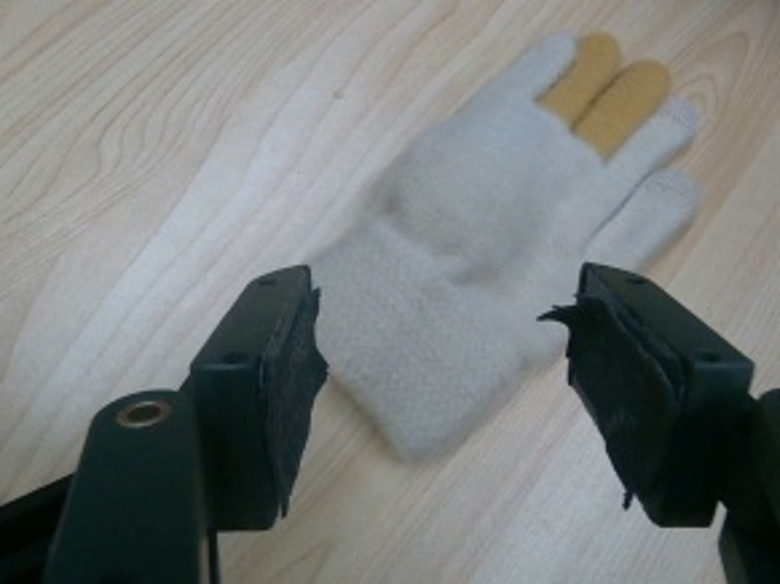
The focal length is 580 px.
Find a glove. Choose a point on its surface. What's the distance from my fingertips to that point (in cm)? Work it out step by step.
Where the fingertips would meet: pixel (460, 354), depth ≈ 11.2 cm
Glove: pixel (526, 191), depth ≈ 20.7 cm
Ahead = object depth - fingertip depth = 20.7 - 11.2 = 9.5 cm
Right of the fingertips ≈ 3.3 cm
Down from the fingertips ≈ -5.3 cm
Straight-line distance = √(ahead² + right² + down²) = √(9.5² + 3.3² + (-5.3)²) = 11.4 cm
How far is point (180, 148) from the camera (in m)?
0.218
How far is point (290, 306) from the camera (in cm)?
9.4
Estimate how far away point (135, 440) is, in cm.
6.8
